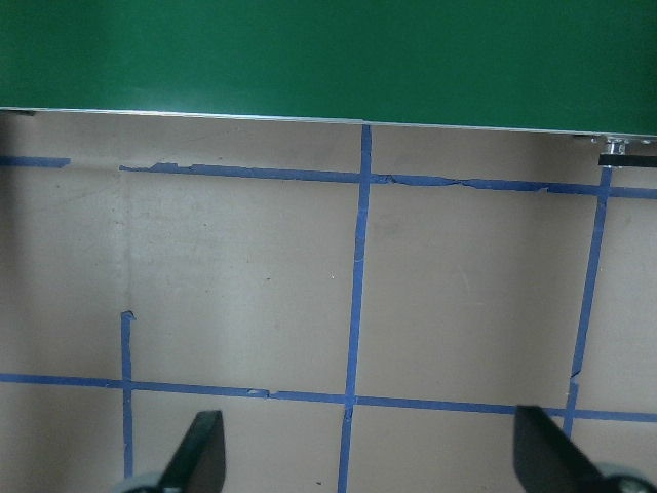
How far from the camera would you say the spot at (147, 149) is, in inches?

19 in

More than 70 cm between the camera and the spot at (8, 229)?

no

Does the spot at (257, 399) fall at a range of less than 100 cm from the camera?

yes

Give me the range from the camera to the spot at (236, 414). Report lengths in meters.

0.52 m

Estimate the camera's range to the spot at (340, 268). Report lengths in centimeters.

49 cm

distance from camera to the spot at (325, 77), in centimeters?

39 cm

